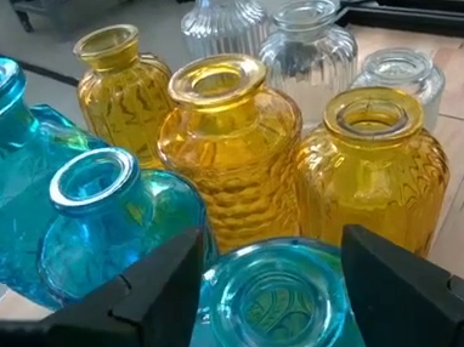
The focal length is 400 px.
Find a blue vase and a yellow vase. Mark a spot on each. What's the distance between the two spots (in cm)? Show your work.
Blue vase: pixel (9, 142), depth ≈ 15.2 cm
Yellow vase: pixel (373, 172), depth ≈ 14.7 cm
Gap in the image plane ≈ 14.0 cm
Depth gap = 15.2 − 14.7 = 0.5 cm
Total distance = √(gap in the image plane² + depth gap²) = √(14.0² + 0.5²) = 14.0 cm
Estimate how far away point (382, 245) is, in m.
0.090
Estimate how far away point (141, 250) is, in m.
0.137
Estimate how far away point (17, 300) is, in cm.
22.8
